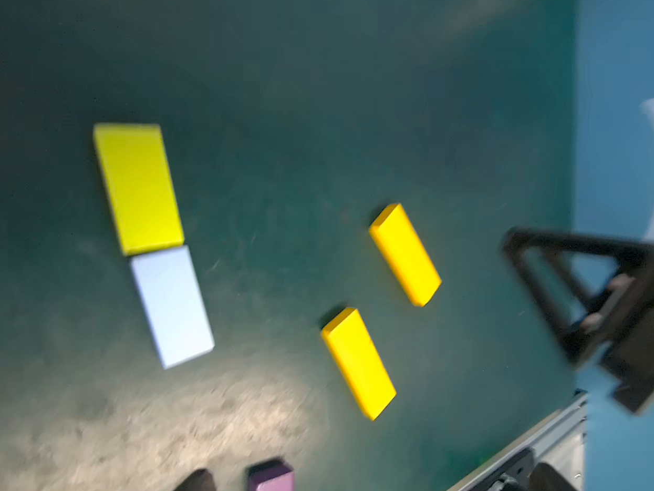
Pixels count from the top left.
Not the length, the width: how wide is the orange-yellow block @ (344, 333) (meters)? It measures about 0.034 m.
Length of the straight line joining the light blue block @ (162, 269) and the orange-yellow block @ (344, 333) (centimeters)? About 13.5 cm.
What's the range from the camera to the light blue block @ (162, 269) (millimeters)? Maybe 194 mm.
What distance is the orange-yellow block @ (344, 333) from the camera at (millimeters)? Close to 279 mm.
